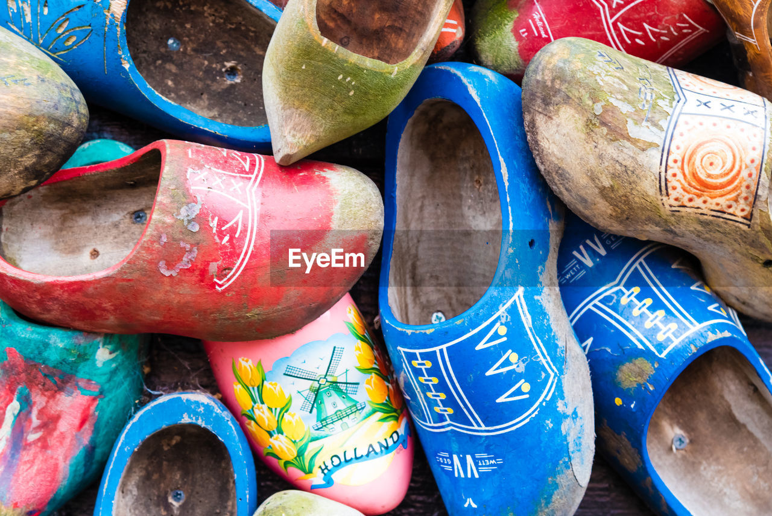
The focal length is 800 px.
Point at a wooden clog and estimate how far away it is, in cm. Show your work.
Pixel: (97, 153)
Edge pixels: (62, 165), (132, 148)
Apparent size = √((132 - 62)² + (165 - 148)²) = 72 px
Physical size ≈ 4.3 cm
Distance = focal length × physical size / apparent size = 800 × 4.3 / 72 = 47.8 cm
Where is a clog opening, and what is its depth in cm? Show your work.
Pixel: (442, 217)
Edge pixels: (438, 320), (449, 102)
Apparent size = √((449 - 438)² + (320 - 102)²) = 218 px
Physical size ≈ 13.7 cm
Distance = focal length × physical size / apparent size = 800 × 13.7 / 218 = 50.3 cm
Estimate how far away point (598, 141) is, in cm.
41.5
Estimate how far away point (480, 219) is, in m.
0.506
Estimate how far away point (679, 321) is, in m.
0.450
